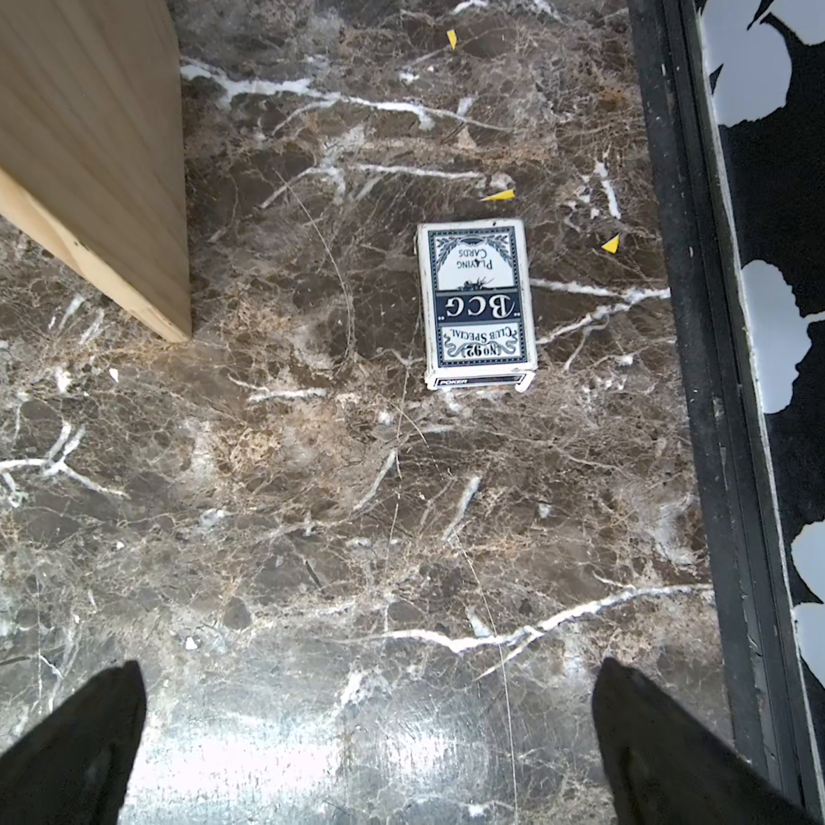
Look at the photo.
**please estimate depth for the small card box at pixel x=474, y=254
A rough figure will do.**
Close to 11 in.

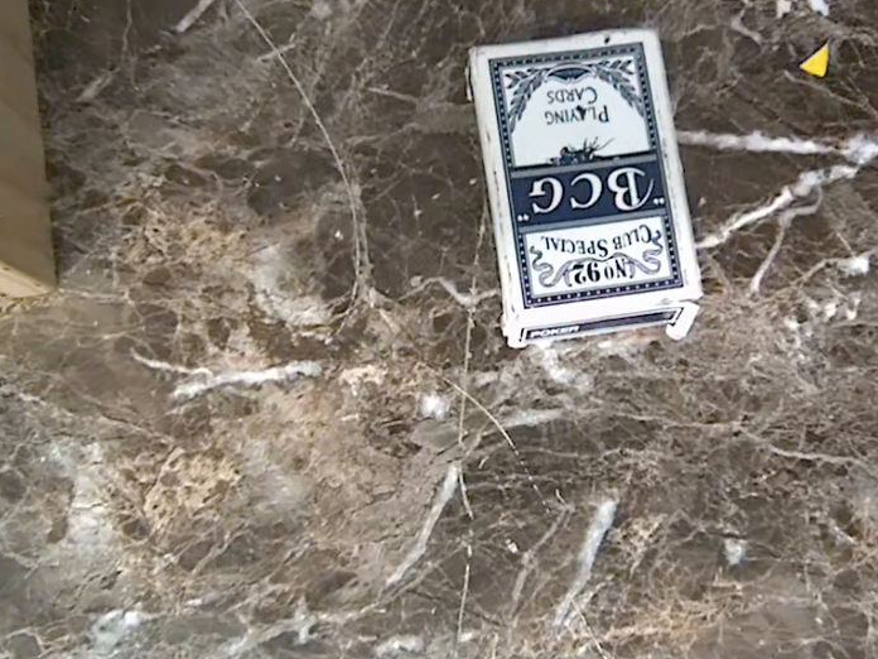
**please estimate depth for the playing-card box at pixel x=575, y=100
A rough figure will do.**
Close to 11 in.

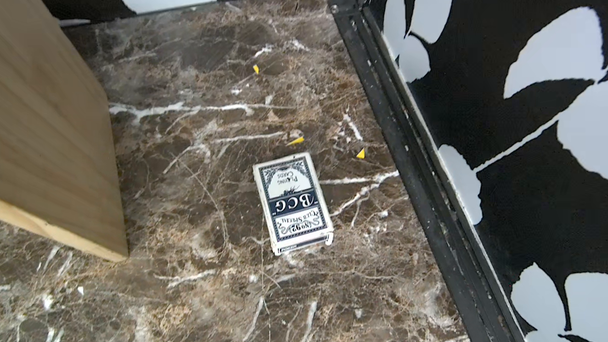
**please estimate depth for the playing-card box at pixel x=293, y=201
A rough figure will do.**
Close to 13 in.

